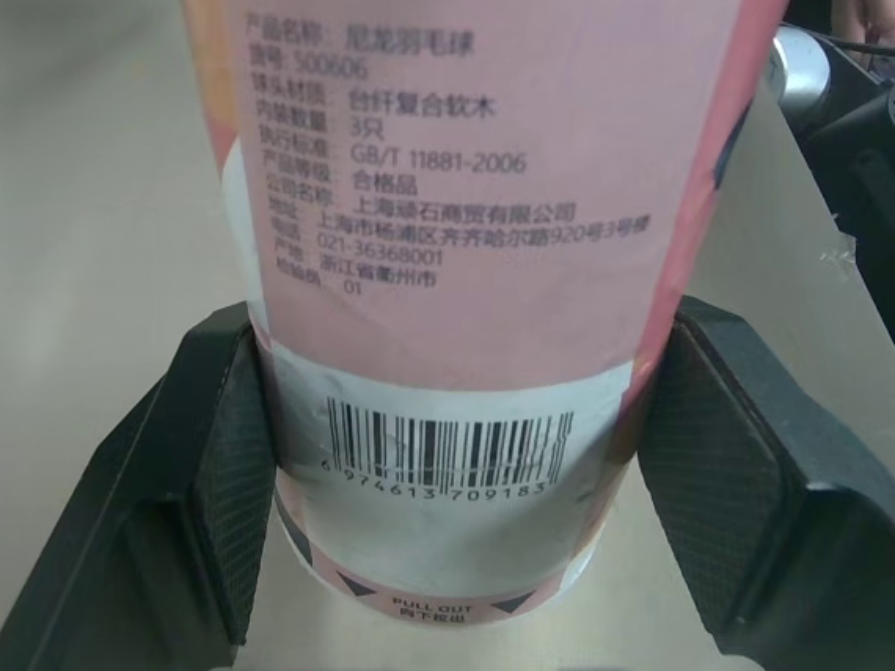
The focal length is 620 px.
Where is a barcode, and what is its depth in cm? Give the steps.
Location: (440, 454)
Opposite edges: (332, 442), (563, 455)
Apparent size = sqrt((563 - 332)^2 + (455 - 442)^2) = 231 px
Actual size: about 2.5 cm
Distance from the camera = focal length * actual size / apparent size = 620 * 2.5 / 231 = 6.7 cm
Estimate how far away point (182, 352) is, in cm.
7.0
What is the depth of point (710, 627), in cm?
6.9
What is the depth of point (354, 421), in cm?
6.6
